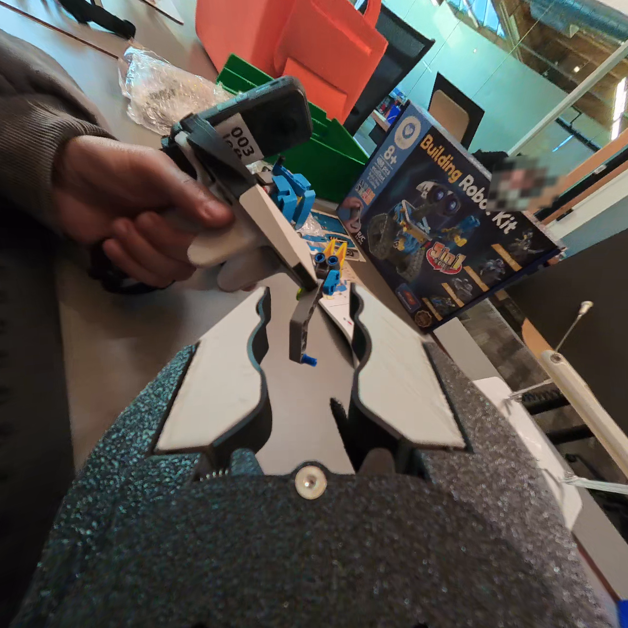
[request] What's the distance from my viewpoint to pixel <309, 305> in inches? Digits only.
[reply] 5
[request] What's the distance from my viewpoint to pixel <150, 261> in inches? Digits only.
[reply] 7
[request] What's the distance from my viewpoint to pixel <452, 397> in inches? Digits only.
[reply] 3
[request] What's the distance from my viewpoint to pixel <564, 513> in inches? Digits only.
[reply] 15
[request] What's the distance from my viewpoint to pixel <543, 270> in inches? Digits only.
[reply] 16
[request] What's the distance from my viewpoint to pixel <403, 357> in inches? Digits only.
[reply] 3
